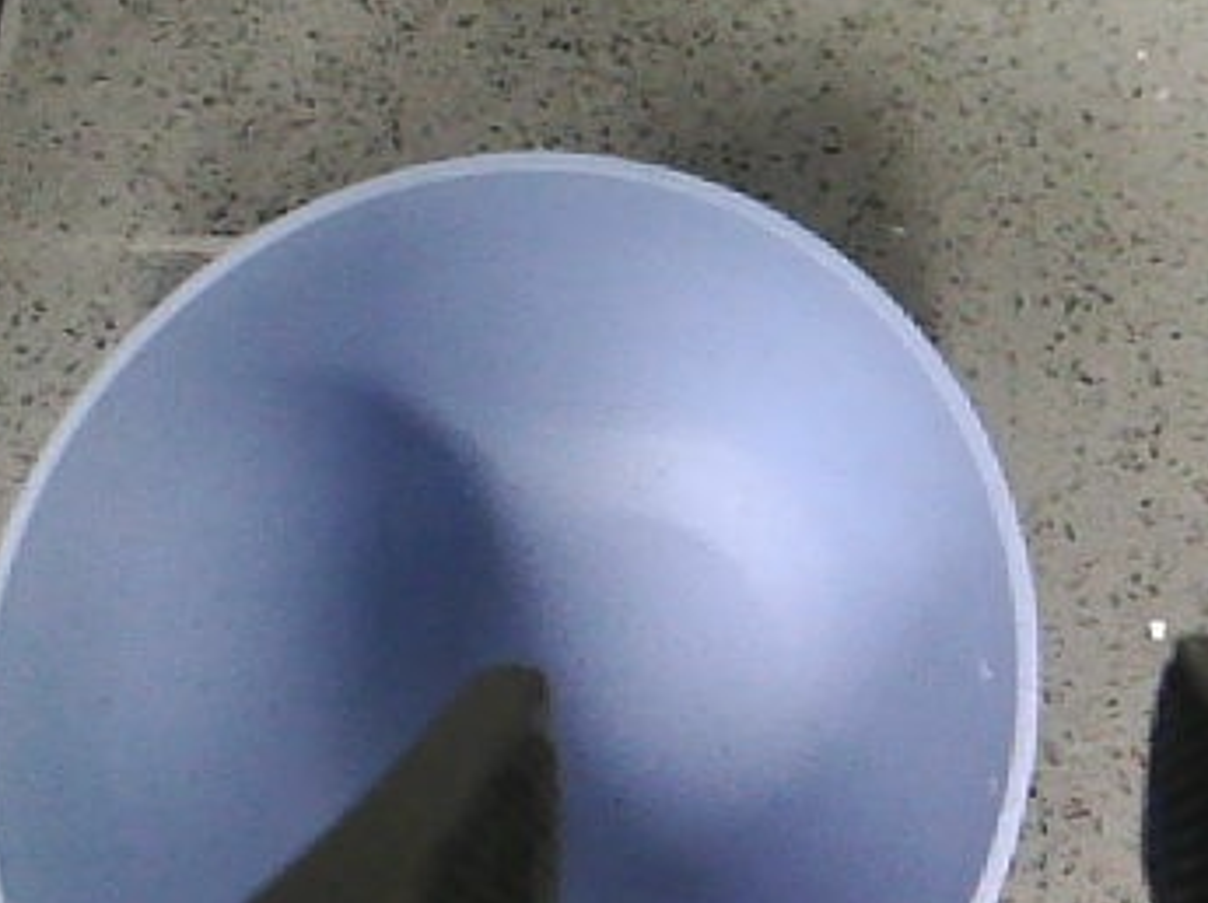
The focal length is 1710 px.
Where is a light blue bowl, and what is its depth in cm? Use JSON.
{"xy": [572, 418], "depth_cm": 29.7}
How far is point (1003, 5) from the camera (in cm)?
33.7
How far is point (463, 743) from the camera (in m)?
0.098
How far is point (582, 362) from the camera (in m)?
0.284
